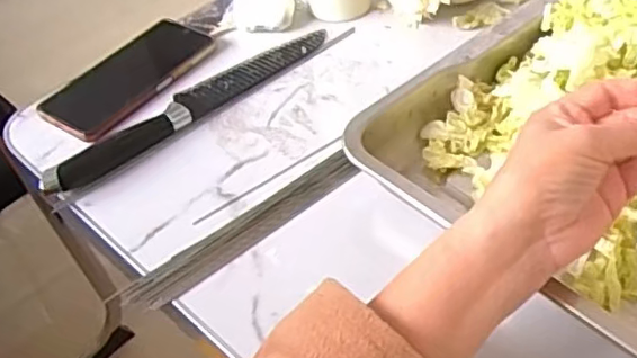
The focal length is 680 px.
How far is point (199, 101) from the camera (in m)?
0.590
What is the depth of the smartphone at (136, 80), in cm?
63.7
